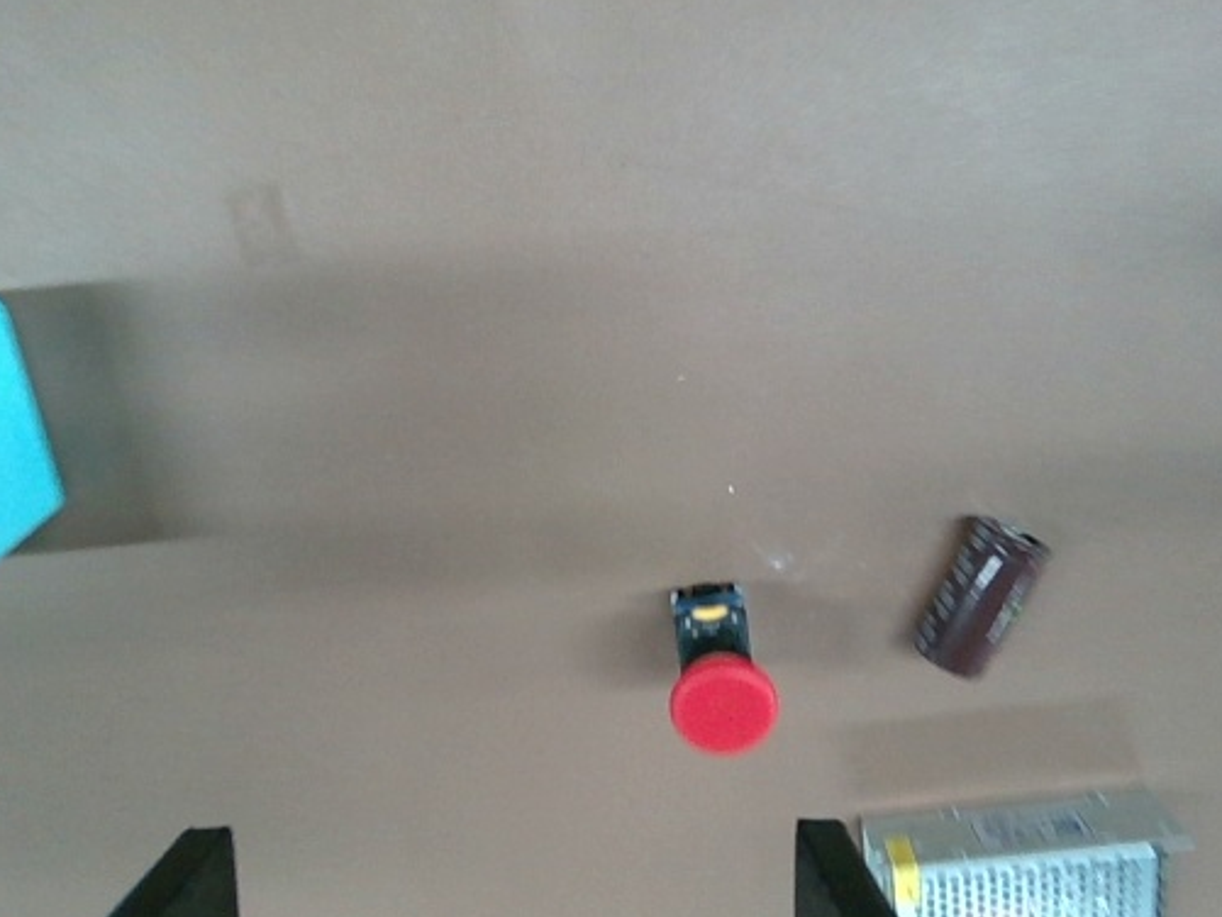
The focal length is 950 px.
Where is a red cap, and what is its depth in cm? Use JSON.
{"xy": [723, 698], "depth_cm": 33.9}
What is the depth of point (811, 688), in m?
0.416
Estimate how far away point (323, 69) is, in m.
0.348
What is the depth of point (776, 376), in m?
0.375
